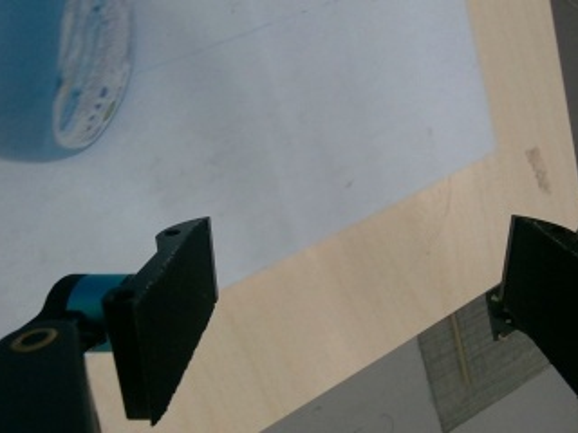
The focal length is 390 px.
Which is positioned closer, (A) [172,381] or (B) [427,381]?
(A) [172,381]

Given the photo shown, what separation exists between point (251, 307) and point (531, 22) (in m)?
0.298

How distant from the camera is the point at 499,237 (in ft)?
1.040

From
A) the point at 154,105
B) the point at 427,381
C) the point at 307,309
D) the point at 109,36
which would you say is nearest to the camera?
the point at 109,36

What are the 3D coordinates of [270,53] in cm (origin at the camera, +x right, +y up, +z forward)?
(-1.0, 9.0, 21.6)

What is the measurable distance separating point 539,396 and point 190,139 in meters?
1.733

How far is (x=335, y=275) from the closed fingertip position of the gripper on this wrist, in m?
0.168

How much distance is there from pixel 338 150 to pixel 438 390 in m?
1.260

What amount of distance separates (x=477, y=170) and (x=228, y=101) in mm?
200

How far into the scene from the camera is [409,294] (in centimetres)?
29.9

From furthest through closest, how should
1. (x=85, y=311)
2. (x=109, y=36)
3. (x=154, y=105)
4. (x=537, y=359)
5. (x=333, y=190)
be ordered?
(x=537, y=359)
(x=333, y=190)
(x=154, y=105)
(x=109, y=36)
(x=85, y=311)

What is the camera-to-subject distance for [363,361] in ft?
0.971

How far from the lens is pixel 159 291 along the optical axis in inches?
2.91

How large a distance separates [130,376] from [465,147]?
25.9 centimetres

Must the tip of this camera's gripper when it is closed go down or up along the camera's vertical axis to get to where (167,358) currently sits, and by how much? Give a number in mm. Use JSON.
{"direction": "down", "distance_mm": 19}

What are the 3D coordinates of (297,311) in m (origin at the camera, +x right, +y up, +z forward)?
(0.006, -0.066, 0.271)

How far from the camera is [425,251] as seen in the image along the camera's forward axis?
0.296 meters

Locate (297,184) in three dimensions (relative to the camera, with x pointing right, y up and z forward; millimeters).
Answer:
(5, 19, 236)

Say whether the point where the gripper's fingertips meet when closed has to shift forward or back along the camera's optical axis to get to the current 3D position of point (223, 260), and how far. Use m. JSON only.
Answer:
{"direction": "forward", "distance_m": 0.120}

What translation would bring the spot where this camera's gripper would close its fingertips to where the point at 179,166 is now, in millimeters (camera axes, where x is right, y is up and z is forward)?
(-75, 35, 103)

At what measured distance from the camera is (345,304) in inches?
11.10

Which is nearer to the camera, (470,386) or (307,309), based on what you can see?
(307,309)

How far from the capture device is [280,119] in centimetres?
22.5

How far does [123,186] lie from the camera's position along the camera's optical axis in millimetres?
208

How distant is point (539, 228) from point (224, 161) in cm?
16.6

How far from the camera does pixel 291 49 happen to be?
21.9 centimetres
